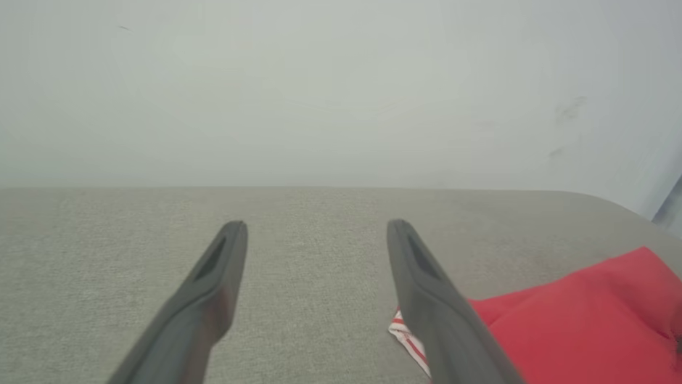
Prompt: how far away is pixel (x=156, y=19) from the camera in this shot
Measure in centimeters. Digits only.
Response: 47.9

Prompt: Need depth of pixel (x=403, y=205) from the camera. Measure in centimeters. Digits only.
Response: 46.2

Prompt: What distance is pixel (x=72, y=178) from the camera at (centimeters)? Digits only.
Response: 53.2

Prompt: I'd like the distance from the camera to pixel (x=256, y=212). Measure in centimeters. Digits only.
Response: 39.1

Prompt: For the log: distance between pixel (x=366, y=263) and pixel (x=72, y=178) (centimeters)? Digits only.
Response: 49.3

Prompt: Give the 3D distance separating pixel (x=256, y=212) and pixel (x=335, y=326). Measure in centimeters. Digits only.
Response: 17.8

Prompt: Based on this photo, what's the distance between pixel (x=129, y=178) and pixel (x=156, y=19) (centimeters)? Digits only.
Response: 24.4

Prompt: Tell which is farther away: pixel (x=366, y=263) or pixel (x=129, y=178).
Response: pixel (x=129, y=178)

